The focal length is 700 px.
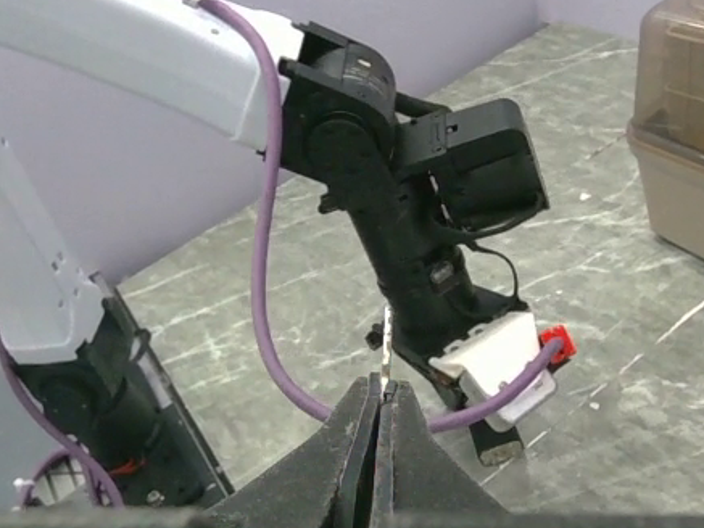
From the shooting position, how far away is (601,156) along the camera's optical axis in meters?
0.735

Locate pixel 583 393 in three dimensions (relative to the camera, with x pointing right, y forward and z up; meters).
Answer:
(0.180, 0.524, -0.100)

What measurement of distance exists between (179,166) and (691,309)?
59.4 centimetres

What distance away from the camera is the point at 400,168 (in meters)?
0.389

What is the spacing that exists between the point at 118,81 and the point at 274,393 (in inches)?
13.51

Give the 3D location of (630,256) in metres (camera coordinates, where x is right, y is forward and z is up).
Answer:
(0.252, 0.615, 0.007)

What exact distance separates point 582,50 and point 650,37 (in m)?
0.432

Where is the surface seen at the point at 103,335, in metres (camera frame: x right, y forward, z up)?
(-0.186, 0.540, -0.055)

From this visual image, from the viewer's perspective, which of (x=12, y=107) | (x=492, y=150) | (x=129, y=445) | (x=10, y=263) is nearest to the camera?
(x=492, y=150)

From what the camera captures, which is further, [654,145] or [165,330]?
[165,330]

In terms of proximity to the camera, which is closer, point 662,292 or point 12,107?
point 662,292

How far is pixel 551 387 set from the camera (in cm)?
39.1

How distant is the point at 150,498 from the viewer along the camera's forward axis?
0.574m

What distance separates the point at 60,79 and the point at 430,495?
77.5cm

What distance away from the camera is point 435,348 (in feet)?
1.452

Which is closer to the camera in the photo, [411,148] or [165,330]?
[411,148]

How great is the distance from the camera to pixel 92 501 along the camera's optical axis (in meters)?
0.594

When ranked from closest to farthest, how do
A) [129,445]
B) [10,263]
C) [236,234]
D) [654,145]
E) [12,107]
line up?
[10,263] < [654,145] < [129,445] < [12,107] < [236,234]

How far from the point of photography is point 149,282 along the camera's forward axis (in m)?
0.827

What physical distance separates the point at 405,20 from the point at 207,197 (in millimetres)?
345

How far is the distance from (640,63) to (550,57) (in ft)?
1.381

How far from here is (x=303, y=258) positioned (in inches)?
30.22

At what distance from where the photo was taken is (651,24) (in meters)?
0.498
